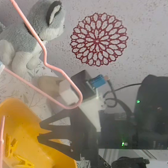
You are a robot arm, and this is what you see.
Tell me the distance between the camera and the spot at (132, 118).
39.2 centimeters
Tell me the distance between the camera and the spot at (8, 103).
50.7 centimeters
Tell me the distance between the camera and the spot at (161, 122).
36.0 centimeters
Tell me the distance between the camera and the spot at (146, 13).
71.2 centimeters
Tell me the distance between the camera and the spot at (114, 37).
75.6 centimeters
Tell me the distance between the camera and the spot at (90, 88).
35.1 centimeters
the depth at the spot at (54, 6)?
55.2 centimeters
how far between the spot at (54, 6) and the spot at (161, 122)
35.3 centimeters
